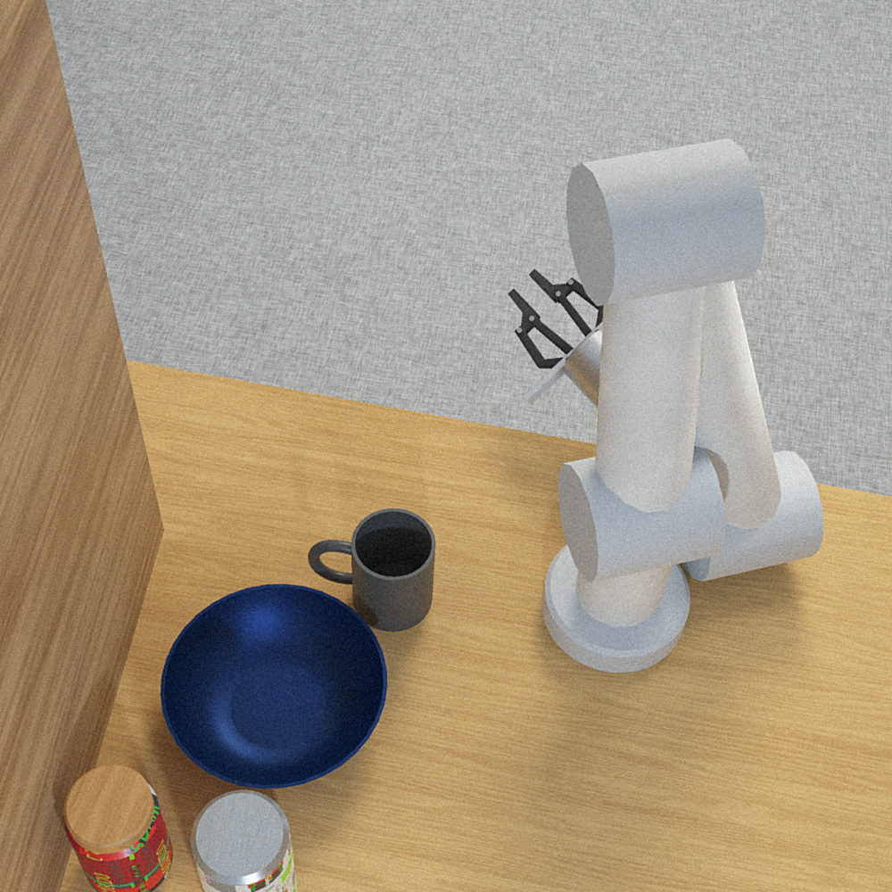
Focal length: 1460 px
> Would the can at (243, 845) be farther from the viewpoint than the bowl at (274, 686)? True or false?
false
> Distance from camera: which is greater, the mug at (385, 555) or the jar at (118, 830)? Reply in plain English.
Of the mug at (385, 555) and the jar at (118, 830), the more distant from the viewpoint is the mug.
> Give the depth of pixel (877, 121) relative to the camera. Reply in plain English.
The camera sees pixel (877, 121) at a depth of 9.0 feet.
